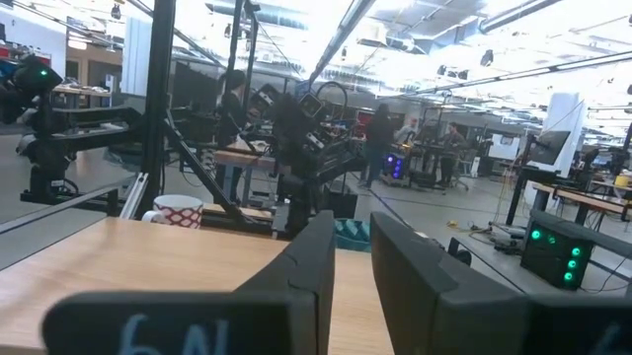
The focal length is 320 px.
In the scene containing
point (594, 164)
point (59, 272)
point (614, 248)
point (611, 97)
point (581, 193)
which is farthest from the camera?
point (611, 97)

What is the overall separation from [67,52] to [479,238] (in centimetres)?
456.7

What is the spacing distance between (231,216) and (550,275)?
114.38 inches

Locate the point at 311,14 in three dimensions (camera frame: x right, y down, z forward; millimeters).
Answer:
(-80, -1987, 3868)

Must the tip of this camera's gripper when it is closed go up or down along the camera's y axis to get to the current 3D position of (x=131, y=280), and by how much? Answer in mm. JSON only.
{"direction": "down", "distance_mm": 62}

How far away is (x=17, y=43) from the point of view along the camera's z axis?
287.1 cm

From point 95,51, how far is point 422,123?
3876mm

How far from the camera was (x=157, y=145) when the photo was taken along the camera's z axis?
2.252ft

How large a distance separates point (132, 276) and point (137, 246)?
0.06 metres

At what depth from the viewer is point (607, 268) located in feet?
8.91

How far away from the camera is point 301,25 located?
3953mm

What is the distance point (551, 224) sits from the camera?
2698mm

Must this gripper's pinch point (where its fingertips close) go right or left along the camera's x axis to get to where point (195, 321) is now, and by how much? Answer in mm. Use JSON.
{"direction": "left", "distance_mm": 24}

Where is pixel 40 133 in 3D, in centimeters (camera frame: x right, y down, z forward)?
(-53.7, -8.6, 61.4)

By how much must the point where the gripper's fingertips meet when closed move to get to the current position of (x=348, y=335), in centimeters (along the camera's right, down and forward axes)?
(1.0, 9.2, 11.5)

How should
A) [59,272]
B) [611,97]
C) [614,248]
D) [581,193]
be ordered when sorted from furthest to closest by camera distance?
[611,97] → [581,193] → [614,248] → [59,272]

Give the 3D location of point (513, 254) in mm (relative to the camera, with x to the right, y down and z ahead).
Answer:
(1870, 739, 3053)

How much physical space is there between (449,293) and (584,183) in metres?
3.81

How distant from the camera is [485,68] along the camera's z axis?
422.8cm

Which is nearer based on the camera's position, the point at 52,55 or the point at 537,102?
the point at 52,55

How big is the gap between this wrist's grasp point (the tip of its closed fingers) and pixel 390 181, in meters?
4.41

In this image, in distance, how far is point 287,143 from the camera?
25.75 inches

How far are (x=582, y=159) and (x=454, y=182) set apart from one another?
1.43 meters

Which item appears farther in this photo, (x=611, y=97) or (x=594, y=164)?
(x=611, y=97)

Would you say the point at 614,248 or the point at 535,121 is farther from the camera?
the point at 535,121

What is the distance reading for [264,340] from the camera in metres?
0.04

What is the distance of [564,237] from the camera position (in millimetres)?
2569
